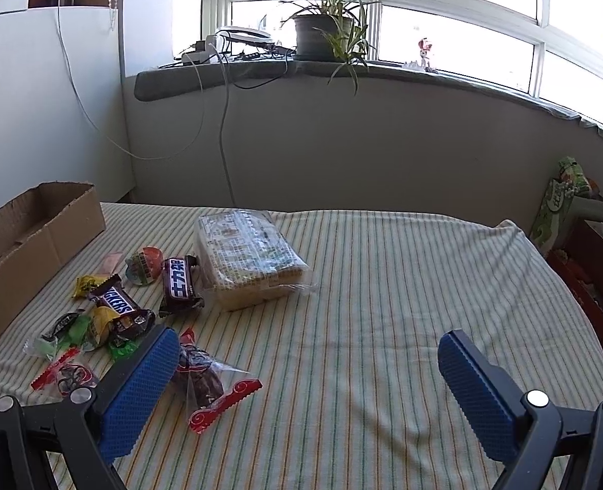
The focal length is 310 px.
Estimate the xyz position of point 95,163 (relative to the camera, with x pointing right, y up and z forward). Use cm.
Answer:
(-49.6, 19.3, 61.6)

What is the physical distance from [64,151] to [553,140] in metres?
1.188

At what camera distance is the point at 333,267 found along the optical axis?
316 millimetres

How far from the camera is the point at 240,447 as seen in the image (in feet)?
0.528

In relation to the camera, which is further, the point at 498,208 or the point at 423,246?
the point at 498,208

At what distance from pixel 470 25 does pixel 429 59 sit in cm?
31.1

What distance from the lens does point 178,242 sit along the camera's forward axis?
0.349 m

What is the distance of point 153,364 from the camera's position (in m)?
0.083

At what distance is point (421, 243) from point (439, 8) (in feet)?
4.431

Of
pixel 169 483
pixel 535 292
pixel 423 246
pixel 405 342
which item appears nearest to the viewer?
pixel 169 483

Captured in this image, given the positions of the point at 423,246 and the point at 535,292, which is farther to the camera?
the point at 423,246

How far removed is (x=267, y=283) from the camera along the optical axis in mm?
258

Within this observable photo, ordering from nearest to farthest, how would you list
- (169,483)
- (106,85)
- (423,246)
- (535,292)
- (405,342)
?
1. (169,483)
2. (405,342)
3. (535,292)
4. (423,246)
5. (106,85)

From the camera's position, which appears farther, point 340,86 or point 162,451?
point 340,86

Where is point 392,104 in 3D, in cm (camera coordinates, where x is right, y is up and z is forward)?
(20.2, 31.1, 62.6)

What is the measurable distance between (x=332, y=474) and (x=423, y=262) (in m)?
0.239

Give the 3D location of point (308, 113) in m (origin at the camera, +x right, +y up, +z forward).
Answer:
(0.015, 0.292, 0.653)

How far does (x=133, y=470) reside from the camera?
0.136 metres

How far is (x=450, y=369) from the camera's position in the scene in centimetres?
8.9

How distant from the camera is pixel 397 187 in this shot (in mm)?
729

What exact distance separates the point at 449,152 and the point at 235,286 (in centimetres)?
64.0

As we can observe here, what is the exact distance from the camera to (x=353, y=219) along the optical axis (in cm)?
39.1

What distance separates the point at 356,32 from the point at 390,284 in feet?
1.507
